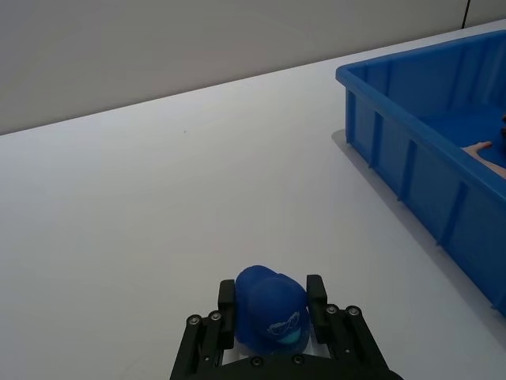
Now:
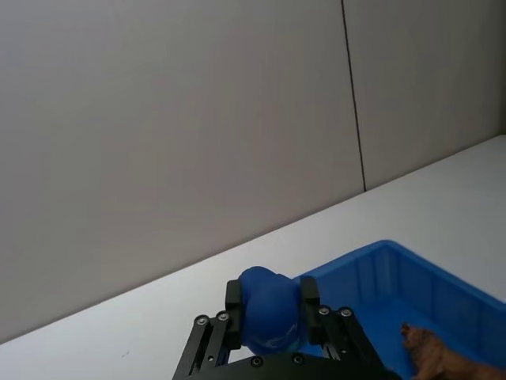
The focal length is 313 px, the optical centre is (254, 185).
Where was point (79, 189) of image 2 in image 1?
out of view
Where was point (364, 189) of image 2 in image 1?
[463, 26]
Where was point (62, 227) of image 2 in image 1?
out of view
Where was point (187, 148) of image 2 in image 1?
out of view
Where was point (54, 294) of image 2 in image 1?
[113, 74]
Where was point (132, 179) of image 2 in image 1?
out of view
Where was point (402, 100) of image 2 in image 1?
out of view
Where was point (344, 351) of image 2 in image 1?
on the gripper
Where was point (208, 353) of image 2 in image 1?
on the gripper
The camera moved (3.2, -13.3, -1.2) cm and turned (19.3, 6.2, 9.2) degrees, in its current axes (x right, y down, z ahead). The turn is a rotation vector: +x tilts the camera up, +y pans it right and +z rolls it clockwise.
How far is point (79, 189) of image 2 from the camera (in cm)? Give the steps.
In image 1: out of view, so can't triangulate
Depth by eye: about 43.9 cm
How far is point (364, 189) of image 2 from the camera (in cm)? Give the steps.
In image 1: (463, 26)
Lens distortion: small
Without the rotation = (463, 26) rotated by (-19.3, -6.2, -9.2) degrees = (382, 125)
Parallax in y = 125 - 189 = -64 px
Pixels from centre = 125 - 185 = -60 px
Depth = (focal length * move down - pixels from centre * move ahead) / parallax = (313 * (-13.3) - (-60) * (-1.2)) / (-64) = (-4162.9 - 72) / (-64) = -4234.9 / (-64) = 66.2 cm
